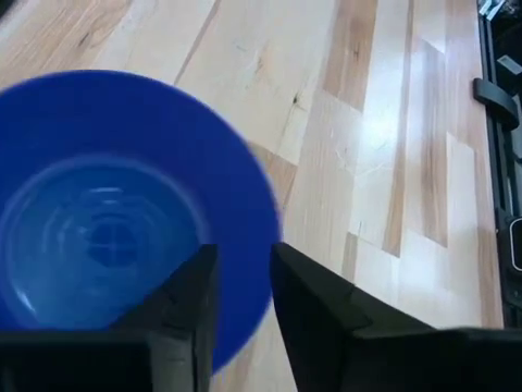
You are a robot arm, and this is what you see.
claw alignment to the blue bowl seen at (90, 175) ... Left: 0.065 m, up: 0.012 m.
the blue bowl seen at (90, 175) distance along gripper axis ... 0.051 m.
